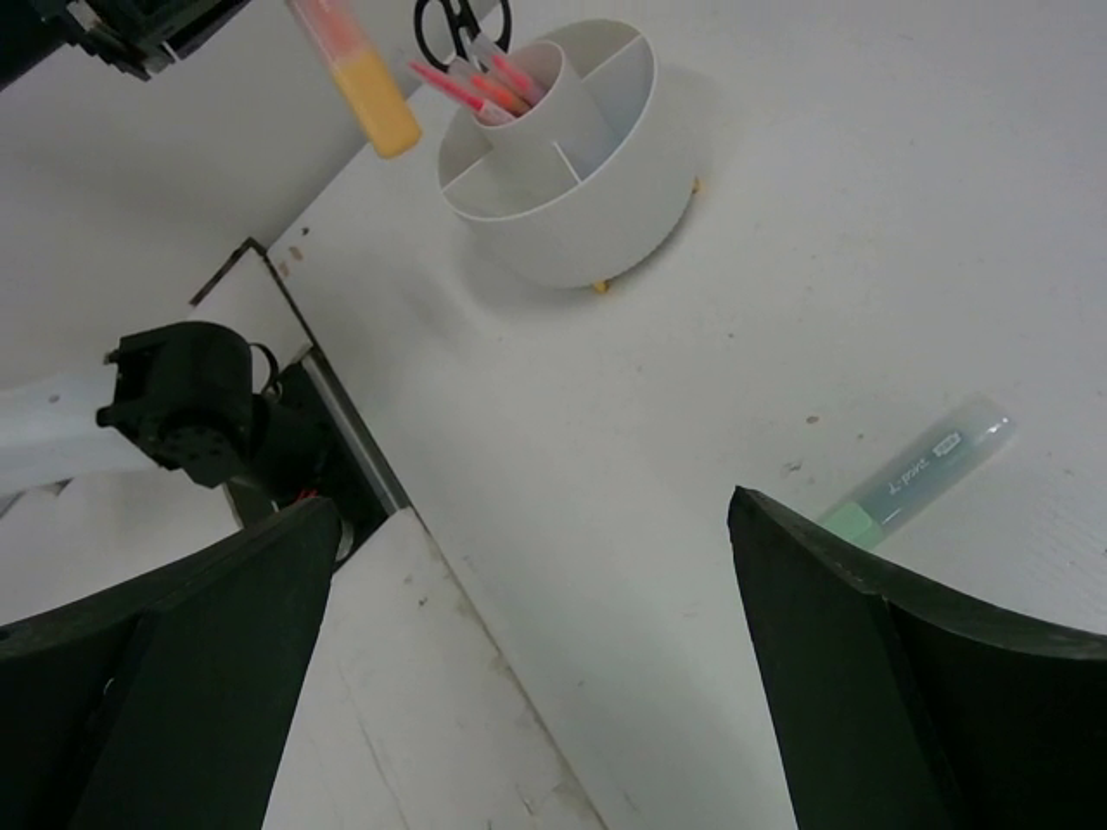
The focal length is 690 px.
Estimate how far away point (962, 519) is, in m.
0.294
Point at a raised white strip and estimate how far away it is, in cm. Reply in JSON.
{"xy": [452, 694], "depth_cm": 38.1}
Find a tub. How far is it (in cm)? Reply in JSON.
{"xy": [563, 234], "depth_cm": 38.0}
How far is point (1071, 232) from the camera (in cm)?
31.9
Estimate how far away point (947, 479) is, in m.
0.301
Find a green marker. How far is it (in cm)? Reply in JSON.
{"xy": [908, 472], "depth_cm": 30.1}
